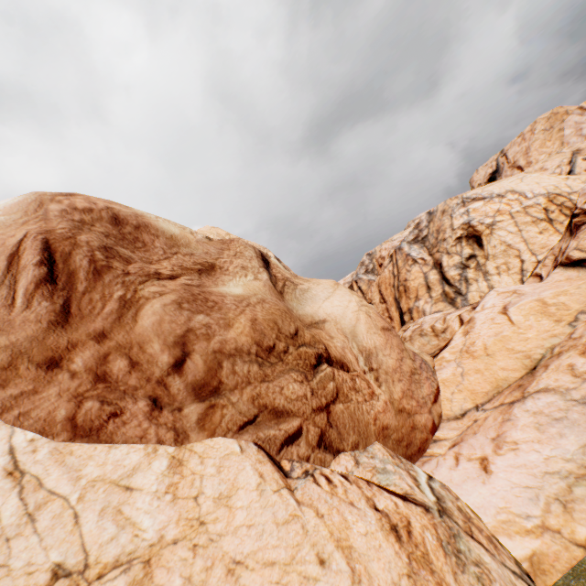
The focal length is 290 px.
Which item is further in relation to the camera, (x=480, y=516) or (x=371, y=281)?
(x=371, y=281)

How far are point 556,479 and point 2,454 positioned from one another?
11.8m

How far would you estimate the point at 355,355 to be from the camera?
392 inches

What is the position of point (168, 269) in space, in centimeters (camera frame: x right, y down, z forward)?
(-382, -72, 902)

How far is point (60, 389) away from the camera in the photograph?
5.82m

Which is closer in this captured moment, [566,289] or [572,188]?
[566,289]

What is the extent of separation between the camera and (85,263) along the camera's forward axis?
7.21m

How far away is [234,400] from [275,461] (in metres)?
1.71

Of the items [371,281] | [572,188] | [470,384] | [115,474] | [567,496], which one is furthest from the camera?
[371,281]

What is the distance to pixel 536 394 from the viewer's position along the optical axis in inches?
361

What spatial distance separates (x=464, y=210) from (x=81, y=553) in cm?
3059

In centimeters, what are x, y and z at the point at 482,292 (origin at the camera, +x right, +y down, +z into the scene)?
(1530, -4, 2359)

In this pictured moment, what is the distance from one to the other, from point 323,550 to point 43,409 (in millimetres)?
5711

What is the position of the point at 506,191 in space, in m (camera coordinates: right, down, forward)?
(17.71, -8.38, 24.27)

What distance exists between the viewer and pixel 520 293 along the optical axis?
1377 cm

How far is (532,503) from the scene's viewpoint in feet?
22.9

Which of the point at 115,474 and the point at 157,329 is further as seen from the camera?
the point at 157,329

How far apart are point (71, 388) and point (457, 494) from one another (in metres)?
9.88

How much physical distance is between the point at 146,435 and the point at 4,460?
7.25 feet

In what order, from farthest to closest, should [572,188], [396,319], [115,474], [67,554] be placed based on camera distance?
[396,319], [572,188], [115,474], [67,554]

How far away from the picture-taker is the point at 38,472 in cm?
507

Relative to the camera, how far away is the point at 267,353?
8.33m

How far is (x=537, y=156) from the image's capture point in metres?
64.6
